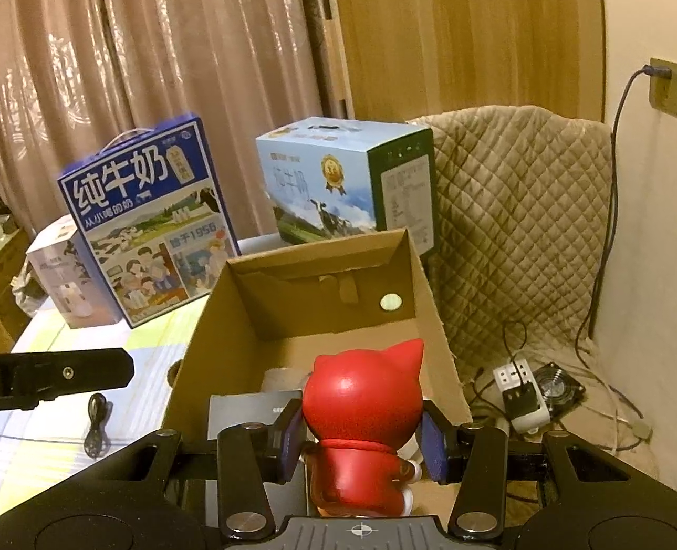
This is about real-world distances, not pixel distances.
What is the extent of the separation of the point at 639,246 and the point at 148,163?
0.836 m

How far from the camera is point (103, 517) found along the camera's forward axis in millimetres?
48

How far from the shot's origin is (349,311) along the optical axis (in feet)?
1.551

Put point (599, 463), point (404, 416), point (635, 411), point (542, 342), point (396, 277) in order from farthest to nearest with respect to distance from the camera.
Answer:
point (542, 342)
point (635, 411)
point (396, 277)
point (404, 416)
point (599, 463)

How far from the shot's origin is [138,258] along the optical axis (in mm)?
543

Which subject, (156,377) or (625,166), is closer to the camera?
(156,377)

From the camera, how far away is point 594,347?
2.484 ft

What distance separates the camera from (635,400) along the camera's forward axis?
1.995 feet

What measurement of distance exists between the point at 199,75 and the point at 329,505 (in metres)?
1.566

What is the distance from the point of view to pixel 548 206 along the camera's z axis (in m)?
0.655

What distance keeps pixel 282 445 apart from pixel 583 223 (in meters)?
0.763

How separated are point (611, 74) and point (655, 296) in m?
0.430

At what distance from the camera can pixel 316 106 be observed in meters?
1.335

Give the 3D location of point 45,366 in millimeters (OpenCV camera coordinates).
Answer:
(-114, 31, 118)

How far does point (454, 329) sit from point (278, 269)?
437 millimetres

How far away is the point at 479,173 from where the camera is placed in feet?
2.076

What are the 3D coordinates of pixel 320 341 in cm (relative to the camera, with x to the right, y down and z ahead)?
(-2.2, 8.2, 48.1)

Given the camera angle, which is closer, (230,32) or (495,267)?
(495,267)

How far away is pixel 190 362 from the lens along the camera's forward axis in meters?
0.314

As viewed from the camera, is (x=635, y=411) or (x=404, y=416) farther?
(x=635, y=411)

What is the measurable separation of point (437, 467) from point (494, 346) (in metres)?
0.740

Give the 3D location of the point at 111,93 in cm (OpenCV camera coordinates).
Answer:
(-90.0, -74.0, 125.5)

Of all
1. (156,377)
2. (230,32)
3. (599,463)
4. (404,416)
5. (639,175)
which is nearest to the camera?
(599,463)
